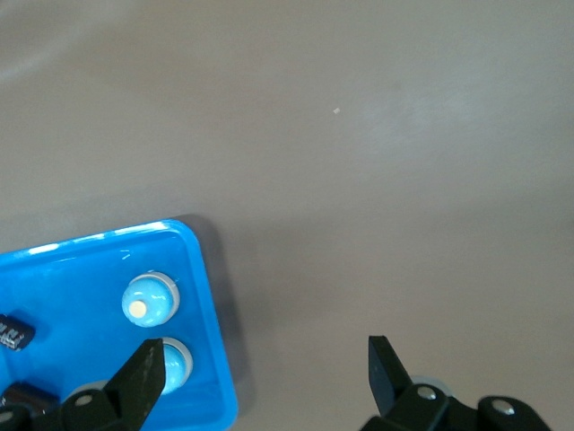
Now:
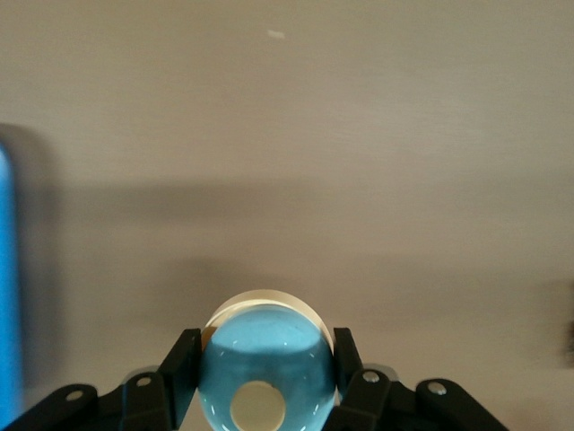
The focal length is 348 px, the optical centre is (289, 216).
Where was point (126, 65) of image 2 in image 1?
[248, 157]
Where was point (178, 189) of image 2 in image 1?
[298, 223]
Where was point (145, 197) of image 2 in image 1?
[279, 234]
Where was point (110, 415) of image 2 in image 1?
on the gripper
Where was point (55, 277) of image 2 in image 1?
[233, 302]
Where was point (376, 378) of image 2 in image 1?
on the gripper
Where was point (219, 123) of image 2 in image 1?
[314, 175]
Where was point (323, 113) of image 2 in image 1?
[378, 150]
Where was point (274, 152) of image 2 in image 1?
[354, 183]
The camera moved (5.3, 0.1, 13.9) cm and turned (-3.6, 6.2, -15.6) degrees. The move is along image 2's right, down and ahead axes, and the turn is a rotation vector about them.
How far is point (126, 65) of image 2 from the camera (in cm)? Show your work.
In image 1: (248, 157)
Lens distortion: small
With the camera's turn undone = (248, 157) rotated by (3.6, -6.2, 15.6) degrees = (230, 119)
Shift in x = 230 - 126 = 104 px
Pixels from centre = 230 - 289 = -59 px
Depth = (focal length * move right - pixels from centre * move ahead) / shift = (348 * 5.3 - (-59) * 13.9) / 104 = (1844.4 - (-820.1)) / 104 = 2664.5 / 104 = 25.6 cm
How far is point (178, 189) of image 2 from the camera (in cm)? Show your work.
In image 1: (298, 223)
Lens distortion: small
With the camera's turn undone = (298, 223) rotated by (3.6, -6.2, 15.6) degrees = (261, 198)
Shift in x = 261 - 178 = 83 px
Pixels from centre = 261 - 289 = -28 px
Depth = (focal length * move right - pixels from centre * move ahead) / shift = (348 * 5.3 - (-28) * 13.9) / 83 = (1844.4 - (-389.2)) / 83 = 2233.6 / 83 = 26.9 cm
